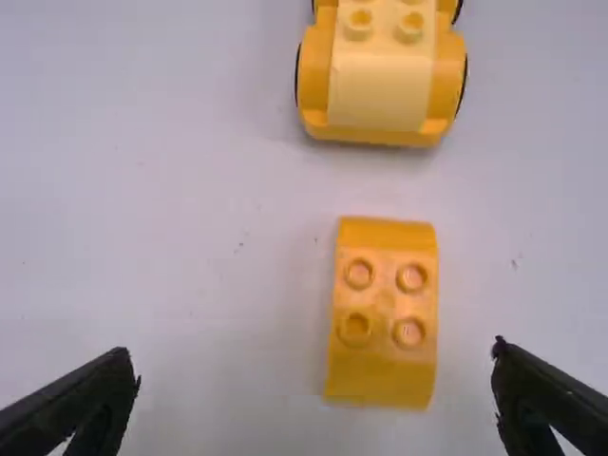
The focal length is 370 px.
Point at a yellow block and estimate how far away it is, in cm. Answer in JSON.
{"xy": [385, 302], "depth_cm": 11.0}
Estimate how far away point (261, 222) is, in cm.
14.2
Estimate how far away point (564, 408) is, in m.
0.07
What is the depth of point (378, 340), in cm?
10.9
